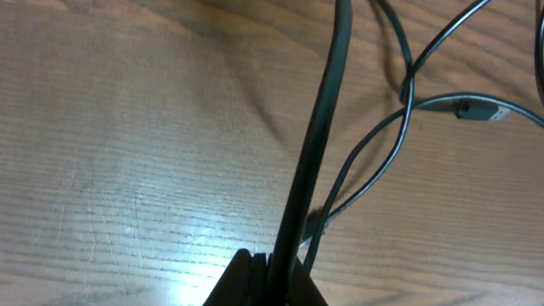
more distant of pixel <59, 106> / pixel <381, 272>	Pixel <381, 272>
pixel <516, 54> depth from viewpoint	25.7 centimeters
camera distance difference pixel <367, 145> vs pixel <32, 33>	6.0 centimeters
